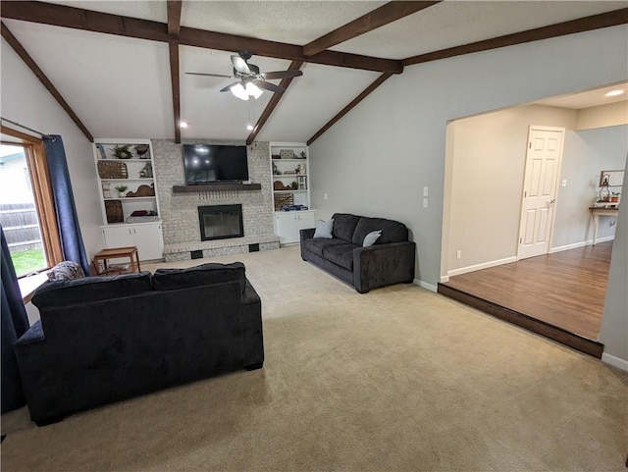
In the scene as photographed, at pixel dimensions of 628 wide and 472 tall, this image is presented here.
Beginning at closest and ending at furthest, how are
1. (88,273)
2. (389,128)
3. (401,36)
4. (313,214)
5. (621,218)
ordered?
(621,218) < (401,36) < (88,273) < (389,128) < (313,214)

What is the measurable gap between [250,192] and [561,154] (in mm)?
5796

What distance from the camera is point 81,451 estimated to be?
1.75m

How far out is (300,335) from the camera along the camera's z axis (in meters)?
3.00

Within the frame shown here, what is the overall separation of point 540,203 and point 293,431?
512 centimetres

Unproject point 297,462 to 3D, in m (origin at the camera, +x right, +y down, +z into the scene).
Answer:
(-0.09, 1.23, 1.65)

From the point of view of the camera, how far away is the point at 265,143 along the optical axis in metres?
6.80

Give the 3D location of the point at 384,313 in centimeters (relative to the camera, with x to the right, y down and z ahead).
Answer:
(79, 88, 343)

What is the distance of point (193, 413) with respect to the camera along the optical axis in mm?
2018

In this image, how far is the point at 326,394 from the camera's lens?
216 centimetres

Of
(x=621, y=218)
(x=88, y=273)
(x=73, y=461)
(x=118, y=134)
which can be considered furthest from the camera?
(x=118, y=134)

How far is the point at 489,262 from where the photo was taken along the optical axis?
4.56m

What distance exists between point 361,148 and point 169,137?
3.74 m

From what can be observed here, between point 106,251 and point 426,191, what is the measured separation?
16.1ft

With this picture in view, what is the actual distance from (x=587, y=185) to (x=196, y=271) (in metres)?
6.59

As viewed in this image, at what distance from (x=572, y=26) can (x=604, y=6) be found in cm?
27

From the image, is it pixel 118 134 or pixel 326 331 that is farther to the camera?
pixel 118 134

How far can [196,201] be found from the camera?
21.1ft

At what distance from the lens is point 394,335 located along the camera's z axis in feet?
9.67

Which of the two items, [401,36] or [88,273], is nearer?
[401,36]

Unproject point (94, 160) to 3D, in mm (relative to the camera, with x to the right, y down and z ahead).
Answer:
(-3983, -1372, 5508)

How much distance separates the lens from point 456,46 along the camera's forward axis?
3.35 metres
